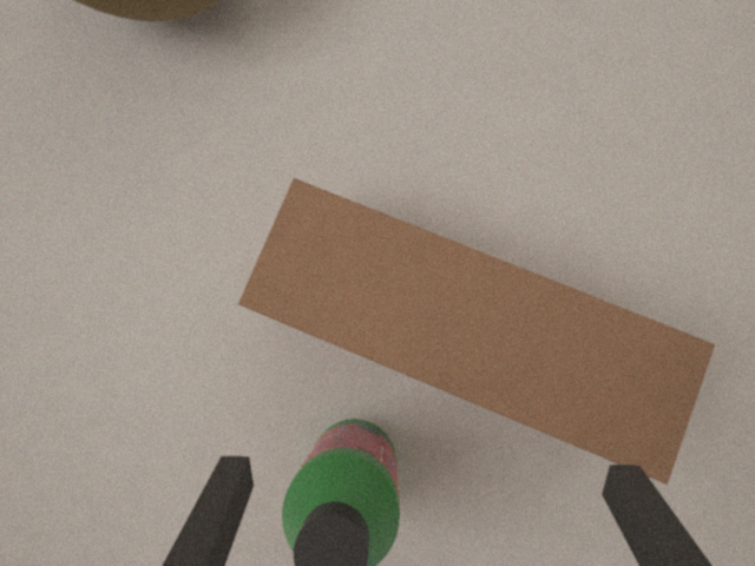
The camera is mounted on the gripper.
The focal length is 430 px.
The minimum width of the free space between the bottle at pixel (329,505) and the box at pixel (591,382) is 4 centimeters.
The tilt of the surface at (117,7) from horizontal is 74°.
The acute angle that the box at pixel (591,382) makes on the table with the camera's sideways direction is 22°.
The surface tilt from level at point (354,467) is 56°.
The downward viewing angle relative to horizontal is 84°.
